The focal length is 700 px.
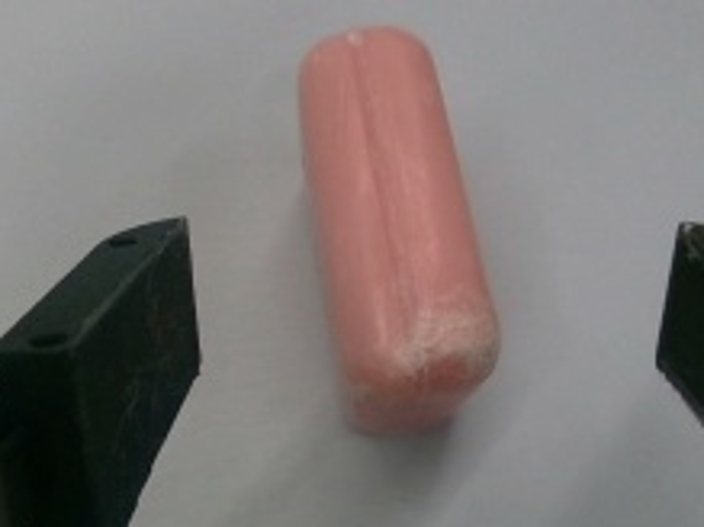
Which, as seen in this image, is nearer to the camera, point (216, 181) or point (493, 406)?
point (493, 406)

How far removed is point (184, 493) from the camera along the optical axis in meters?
0.165

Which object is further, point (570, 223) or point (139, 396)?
point (570, 223)

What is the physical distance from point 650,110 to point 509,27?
0.051 meters

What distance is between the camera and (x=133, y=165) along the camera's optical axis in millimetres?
199

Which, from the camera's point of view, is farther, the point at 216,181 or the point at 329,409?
the point at 216,181

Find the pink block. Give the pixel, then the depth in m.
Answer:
(397,226), 0.134 m

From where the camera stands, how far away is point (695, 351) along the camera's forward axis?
3.83 inches

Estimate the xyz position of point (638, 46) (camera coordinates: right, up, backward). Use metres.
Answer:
(0.090, 0.068, -0.216)

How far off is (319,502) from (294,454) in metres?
0.013

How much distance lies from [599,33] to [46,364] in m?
0.199

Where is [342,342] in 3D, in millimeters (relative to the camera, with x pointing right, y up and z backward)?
(-2, -15, -132)

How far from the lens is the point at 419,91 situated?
0.485ft

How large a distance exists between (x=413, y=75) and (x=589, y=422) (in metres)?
0.096

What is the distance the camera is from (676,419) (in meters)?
0.173

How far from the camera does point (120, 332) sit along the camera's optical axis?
3.36 inches

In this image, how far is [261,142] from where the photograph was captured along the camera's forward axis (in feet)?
0.662

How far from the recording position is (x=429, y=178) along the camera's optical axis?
13.8 centimetres
